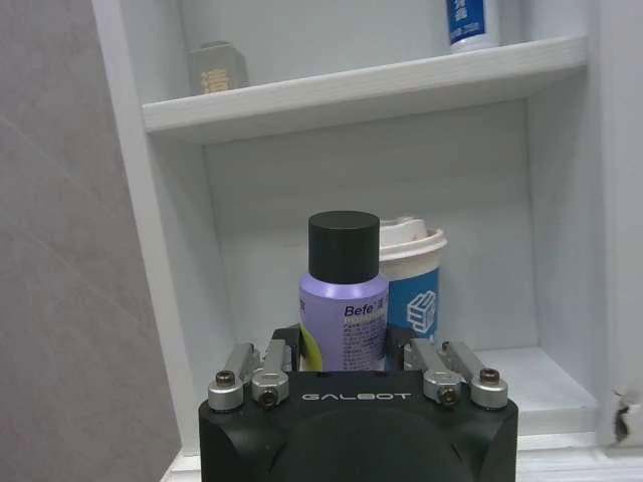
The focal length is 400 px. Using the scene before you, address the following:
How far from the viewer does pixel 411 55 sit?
1.010 ft

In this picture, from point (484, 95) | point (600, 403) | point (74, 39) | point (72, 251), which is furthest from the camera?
point (72, 251)

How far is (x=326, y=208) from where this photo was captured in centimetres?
33.9

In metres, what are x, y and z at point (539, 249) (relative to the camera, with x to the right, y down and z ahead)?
(0.170, 0.002, 0.310)

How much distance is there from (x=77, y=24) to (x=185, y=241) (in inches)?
9.00

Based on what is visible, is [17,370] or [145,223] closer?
[145,223]

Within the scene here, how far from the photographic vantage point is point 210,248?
330 mm

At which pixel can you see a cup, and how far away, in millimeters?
(414, 284), 246 millimeters

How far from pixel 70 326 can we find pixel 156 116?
26.2 centimetres

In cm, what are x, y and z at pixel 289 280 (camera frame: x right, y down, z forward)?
(-3.0, 3.0, 35.3)

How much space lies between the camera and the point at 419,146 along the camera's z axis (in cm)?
32.3

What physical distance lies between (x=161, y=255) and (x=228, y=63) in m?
0.144

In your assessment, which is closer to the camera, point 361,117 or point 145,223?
point 145,223

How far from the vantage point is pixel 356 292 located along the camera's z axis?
182 millimetres

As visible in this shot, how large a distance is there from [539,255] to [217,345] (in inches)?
10.45

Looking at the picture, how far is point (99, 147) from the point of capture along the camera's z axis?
35.9 centimetres

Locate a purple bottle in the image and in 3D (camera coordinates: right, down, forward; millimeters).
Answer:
[344, 302], at (9, 26, 180)

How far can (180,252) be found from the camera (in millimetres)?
277

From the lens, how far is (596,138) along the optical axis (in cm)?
21.4
